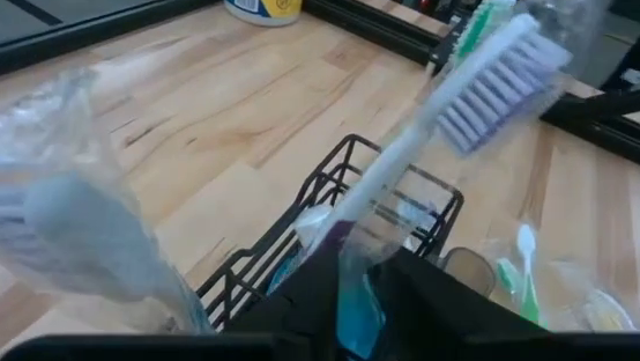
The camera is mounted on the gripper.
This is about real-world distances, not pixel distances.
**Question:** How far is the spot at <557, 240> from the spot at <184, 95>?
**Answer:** 383 millimetres

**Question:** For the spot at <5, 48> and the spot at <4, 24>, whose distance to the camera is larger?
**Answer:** The spot at <4, 24>

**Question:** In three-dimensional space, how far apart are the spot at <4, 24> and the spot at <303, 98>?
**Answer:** 2330 millimetres

